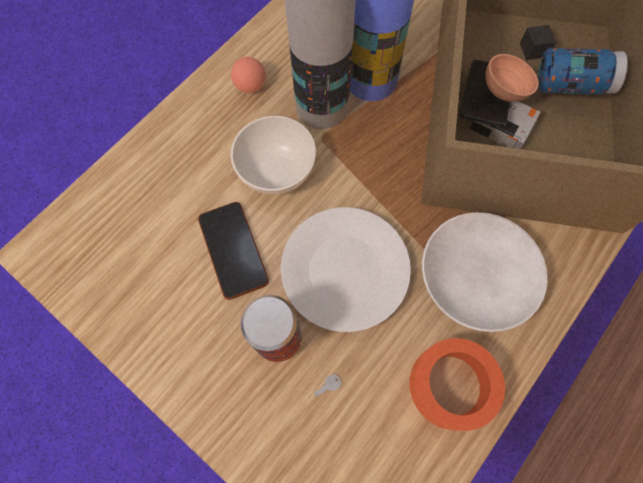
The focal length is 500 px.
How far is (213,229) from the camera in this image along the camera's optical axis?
74.7cm

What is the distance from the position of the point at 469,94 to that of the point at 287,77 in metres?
0.30

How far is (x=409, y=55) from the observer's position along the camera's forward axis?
86.2cm

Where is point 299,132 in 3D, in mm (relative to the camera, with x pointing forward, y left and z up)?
(767, 33, 167)

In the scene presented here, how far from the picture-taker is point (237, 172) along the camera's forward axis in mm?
727

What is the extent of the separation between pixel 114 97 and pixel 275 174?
1.23 metres

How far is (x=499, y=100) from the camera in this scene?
76.9 centimetres

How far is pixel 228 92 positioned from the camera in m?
0.84

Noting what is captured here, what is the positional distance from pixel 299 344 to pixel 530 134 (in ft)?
1.62

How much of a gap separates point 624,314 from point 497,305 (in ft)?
3.02

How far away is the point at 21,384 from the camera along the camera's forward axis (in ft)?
4.64

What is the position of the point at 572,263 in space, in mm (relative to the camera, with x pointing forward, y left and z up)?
(731, -365, -32)

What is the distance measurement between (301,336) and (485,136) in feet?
1.41

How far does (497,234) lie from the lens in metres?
0.73

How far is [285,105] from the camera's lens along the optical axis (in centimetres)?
83.0

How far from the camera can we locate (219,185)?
0.78 meters

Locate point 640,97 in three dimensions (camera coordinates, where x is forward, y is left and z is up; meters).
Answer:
(0.731, -0.467, 0.211)

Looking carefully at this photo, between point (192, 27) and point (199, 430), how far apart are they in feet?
5.26
